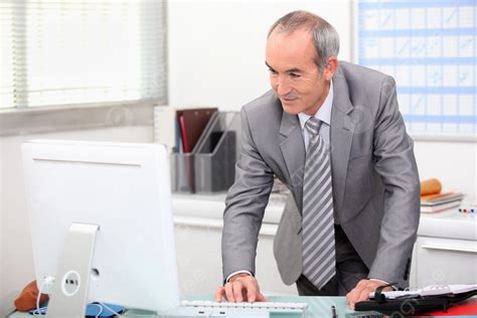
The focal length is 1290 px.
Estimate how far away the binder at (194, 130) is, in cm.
425.3
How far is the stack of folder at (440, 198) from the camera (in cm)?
385.1
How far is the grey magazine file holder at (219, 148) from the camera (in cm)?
425.8
